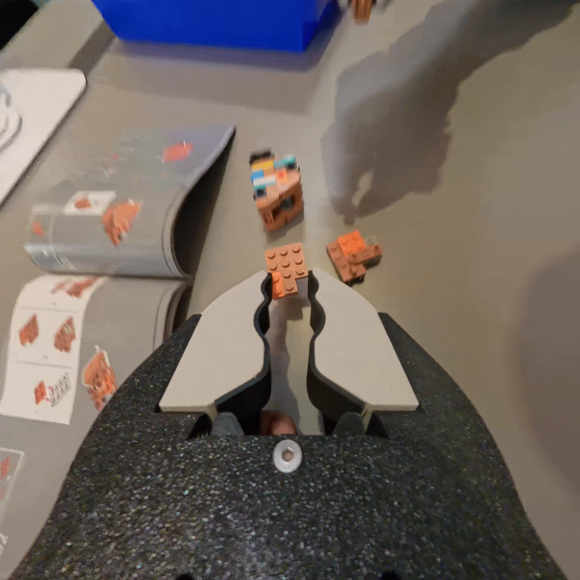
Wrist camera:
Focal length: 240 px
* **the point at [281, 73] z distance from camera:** 26 centimetres
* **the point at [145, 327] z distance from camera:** 16 centimetres
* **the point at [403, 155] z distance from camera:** 20 centimetres
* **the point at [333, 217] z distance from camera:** 19 centimetres
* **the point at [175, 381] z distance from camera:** 7 centimetres
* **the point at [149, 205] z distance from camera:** 17 centimetres
